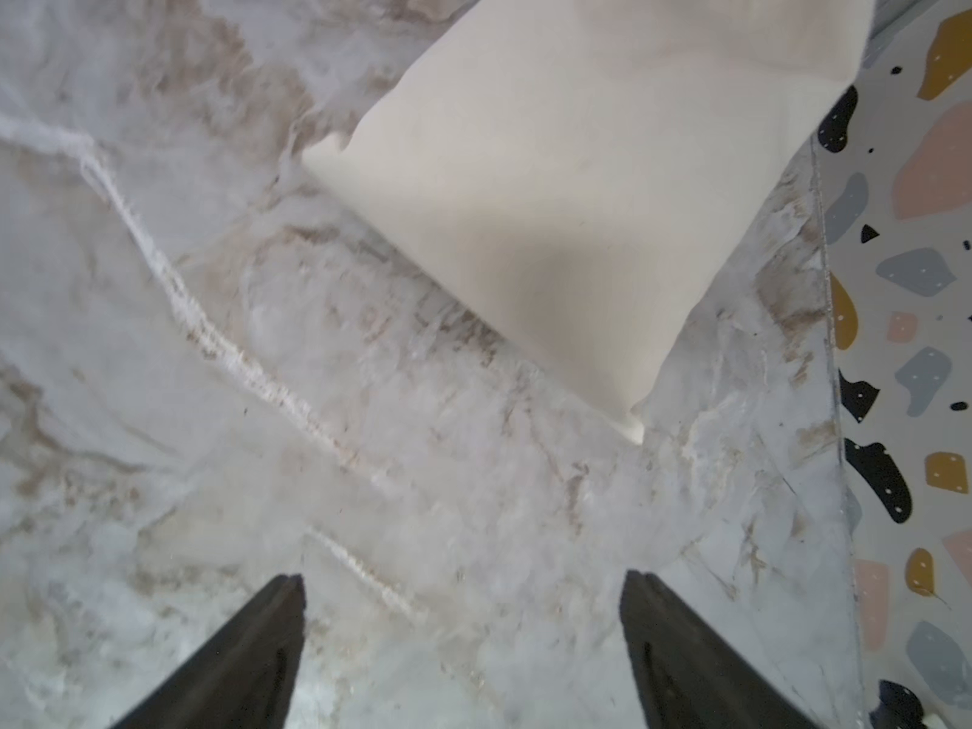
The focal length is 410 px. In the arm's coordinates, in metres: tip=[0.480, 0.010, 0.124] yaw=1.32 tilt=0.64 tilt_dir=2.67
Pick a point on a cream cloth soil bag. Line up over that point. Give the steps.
Cream cloth soil bag: at (571, 155)
Spot straight below the gripper: (434, 510)
Error right in the image ~ 0.038 m
Error up in the image ~ 0.122 m
Image right, in the arm's axes = (cos(yaw), sin(yaw)) = (cos(1.32), sin(1.32)) = (0.248, 0.969)
Image up, in the arm's axes = (-sin(yaw), cos(yaw)) = (-0.969, 0.248)
Move = error right * image right + error up * image up = 0.038 * (0.248, 0.969) + 0.122 * (-0.969, 0.248) = (-0.109, 0.067) m
New position = tip + move = (0.480, 0.010) + (-0.109, 0.067) = (0.371, 0.077) m
Length of the move = sqrt((-0.109)**2 + 0.067**2) = 0.128 m
Lined up before moving (within 0.02 m)? 0.128 >= 0.02, so no
